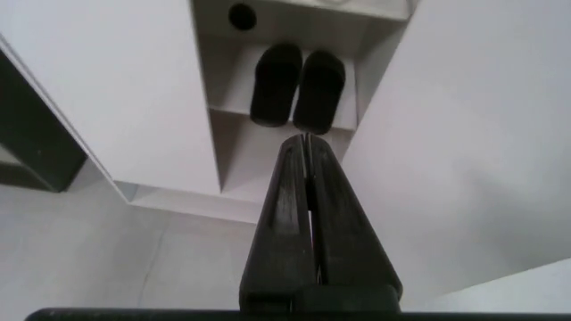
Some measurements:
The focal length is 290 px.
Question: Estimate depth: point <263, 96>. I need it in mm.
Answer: Roughly 632 mm from the viewpoint.

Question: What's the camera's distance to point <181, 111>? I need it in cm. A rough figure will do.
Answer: About 50 cm.

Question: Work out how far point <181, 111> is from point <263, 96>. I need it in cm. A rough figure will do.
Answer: roughly 19 cm

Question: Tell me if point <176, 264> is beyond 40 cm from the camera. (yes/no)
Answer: yes

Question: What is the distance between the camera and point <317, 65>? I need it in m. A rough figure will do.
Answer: Close to 0.64 m.

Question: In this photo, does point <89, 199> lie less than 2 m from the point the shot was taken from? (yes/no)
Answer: yes

